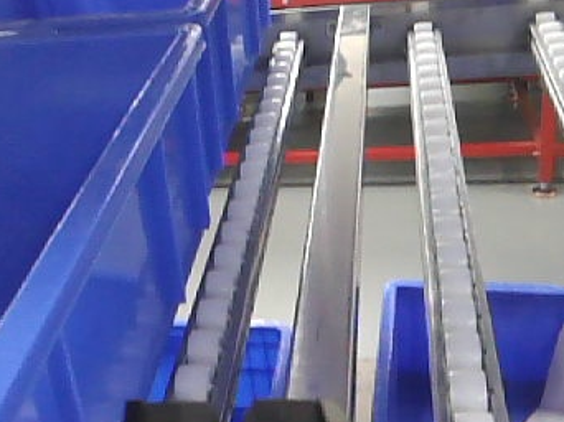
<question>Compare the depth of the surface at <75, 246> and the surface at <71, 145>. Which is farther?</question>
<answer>the surface at <71, 145></answer>
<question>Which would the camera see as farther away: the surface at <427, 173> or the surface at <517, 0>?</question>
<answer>the surface at <517, 0></answer>
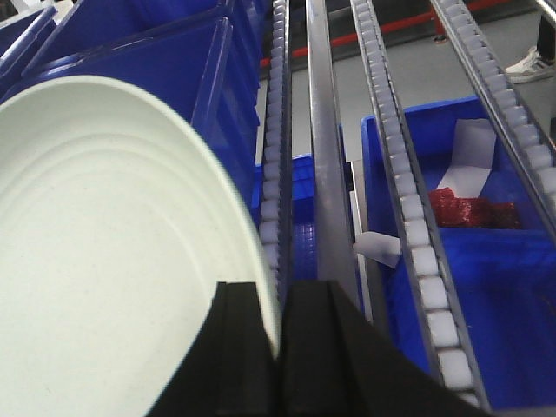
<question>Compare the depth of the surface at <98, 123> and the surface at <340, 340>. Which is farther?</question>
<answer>the surface at <98, 123></answer>
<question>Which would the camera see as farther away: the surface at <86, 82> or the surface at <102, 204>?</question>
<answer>the surface at <102, 204></answer>
